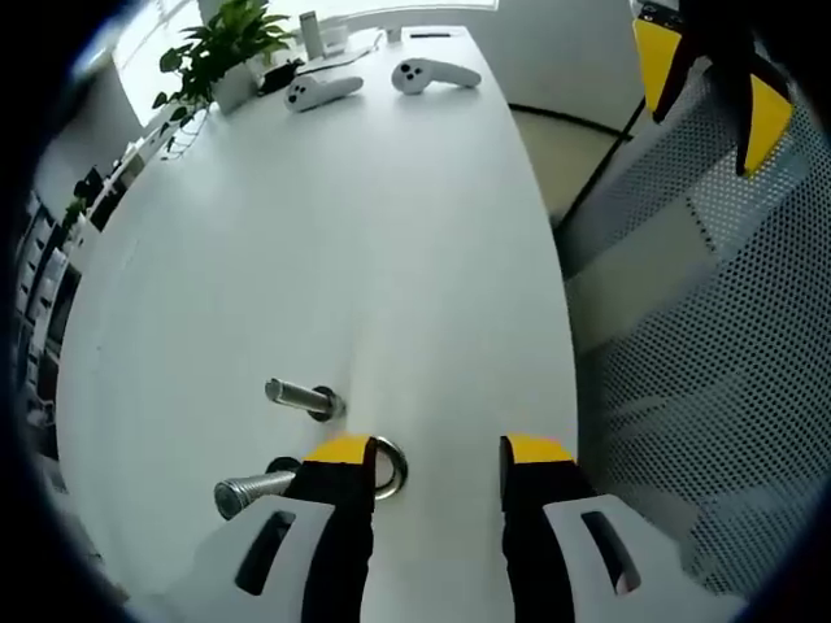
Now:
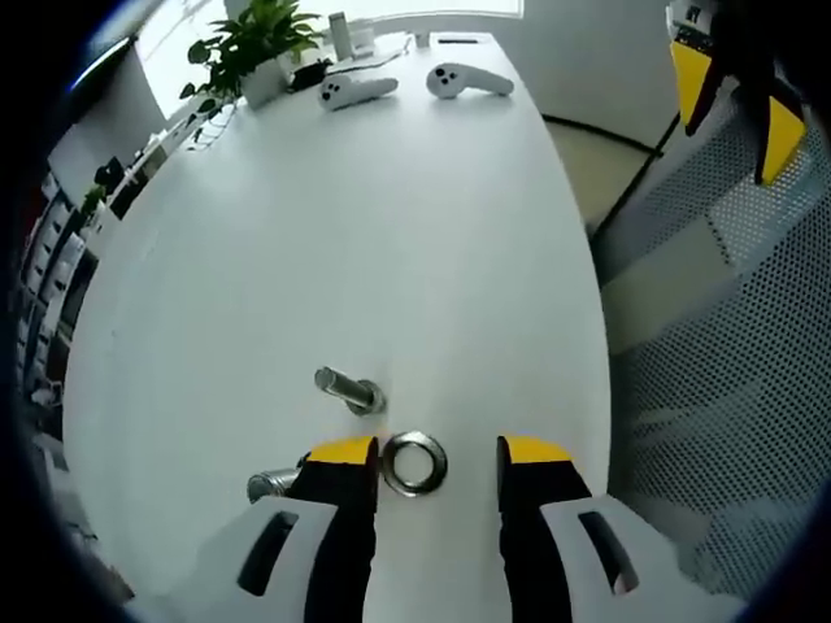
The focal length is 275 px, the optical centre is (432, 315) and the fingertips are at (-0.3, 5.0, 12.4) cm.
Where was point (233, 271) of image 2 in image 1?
[206, 281]
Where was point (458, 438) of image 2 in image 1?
[426, 441]
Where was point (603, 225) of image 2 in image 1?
[567, 215]
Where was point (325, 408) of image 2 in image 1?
[288, 415]
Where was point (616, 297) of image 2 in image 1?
[583, 289]
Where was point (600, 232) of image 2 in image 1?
[564, 224]
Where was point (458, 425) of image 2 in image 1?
[420, 428]
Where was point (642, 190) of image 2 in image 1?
[607, 177]
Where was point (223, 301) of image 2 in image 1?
[198, 312]
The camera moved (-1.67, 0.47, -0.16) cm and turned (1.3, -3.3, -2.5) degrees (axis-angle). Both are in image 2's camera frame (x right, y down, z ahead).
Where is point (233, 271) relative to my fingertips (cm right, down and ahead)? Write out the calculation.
Same point in image 1: (206, 281)
Lens distortion: too large to triangulate
Depth ≈ 20.2 cm
Right of the camera ≈ -18.4 cm
Down from the camera ≈ -4.0 cm
From the fingertips = (right, down, depth) - fingertips = (-18.4, -4.0, 20.2) - (-0.3, 5.0, 12.4) = (-18.1, -9.0, 7.8) cm
Would the fingertips close on that exact spot? no
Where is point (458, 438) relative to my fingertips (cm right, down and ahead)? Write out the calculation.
Same point in image 1: (426, 441)
Lens distortion: too large to triangulate
Depth ≈ 13.8 cm
Right of the camera ≈ 1.4 cm
Down from the camera ≈ 6.6 cm
From the fingertips = (right, down, depth) - fingertips = (1.4, 6.6, 13.8) - (-0.3, 5.0, 12.4) = (1.7, 1.6, 1.4) cm
Would the fingertips close on that exact spot? maybe
